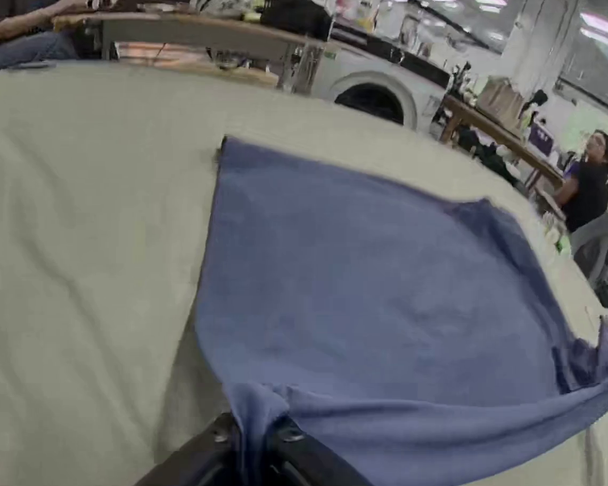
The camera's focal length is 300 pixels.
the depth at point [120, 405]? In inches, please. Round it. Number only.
5
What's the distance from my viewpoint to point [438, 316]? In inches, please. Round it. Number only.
12
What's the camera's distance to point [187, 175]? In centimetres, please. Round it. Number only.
33
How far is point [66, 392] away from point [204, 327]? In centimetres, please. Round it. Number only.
10
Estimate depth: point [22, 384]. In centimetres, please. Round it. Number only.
11
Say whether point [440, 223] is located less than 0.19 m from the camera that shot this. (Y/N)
N
